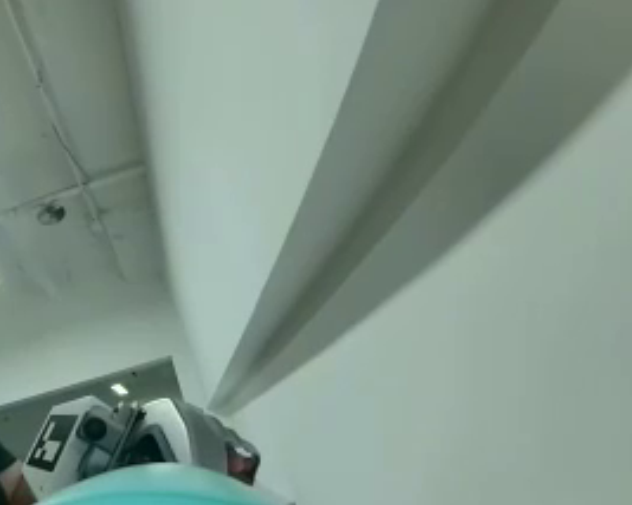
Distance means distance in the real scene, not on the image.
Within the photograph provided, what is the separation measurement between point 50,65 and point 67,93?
206 millimetres

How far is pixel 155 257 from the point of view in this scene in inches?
134.46

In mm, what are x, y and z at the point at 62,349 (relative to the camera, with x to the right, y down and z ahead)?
(-2512, 906, 2908)

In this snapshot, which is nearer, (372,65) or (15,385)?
(372,65)

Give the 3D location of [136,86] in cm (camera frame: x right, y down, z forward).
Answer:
(-82.5, -89.5, 167.5)

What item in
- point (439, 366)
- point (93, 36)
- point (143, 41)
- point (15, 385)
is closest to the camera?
point (439, 366)

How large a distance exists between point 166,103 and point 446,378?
1.183 meters

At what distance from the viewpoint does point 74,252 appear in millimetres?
2976

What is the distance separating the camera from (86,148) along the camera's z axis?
79.72 inches

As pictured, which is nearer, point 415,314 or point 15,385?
point 415,314

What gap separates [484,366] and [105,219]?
2855mm

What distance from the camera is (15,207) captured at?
213.1 centimetres

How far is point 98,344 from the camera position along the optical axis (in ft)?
9.987

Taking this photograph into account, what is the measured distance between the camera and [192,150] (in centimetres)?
108.8

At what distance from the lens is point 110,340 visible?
10.180 ft

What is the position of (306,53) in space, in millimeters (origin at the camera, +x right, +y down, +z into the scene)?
(2, -246, 458)

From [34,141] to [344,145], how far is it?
2376 millimetres

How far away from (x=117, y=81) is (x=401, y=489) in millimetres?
2258

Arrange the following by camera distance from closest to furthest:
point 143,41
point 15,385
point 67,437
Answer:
point 67,437, point 143,41, point 15,385

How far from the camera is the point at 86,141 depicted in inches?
78.21

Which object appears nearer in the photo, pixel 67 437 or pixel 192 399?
pixel 67 437

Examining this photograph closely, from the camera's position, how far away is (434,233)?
0.597 m

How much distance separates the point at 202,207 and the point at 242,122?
54.3cm
